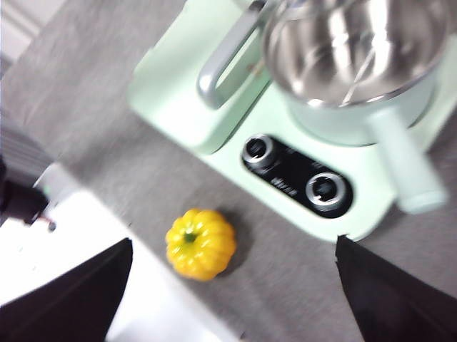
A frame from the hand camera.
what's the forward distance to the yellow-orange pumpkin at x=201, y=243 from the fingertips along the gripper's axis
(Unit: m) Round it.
~0.20 metres.
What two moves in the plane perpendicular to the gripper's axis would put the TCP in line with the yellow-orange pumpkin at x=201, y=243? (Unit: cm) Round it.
Left 4 centimetres, down 13 centimetres.
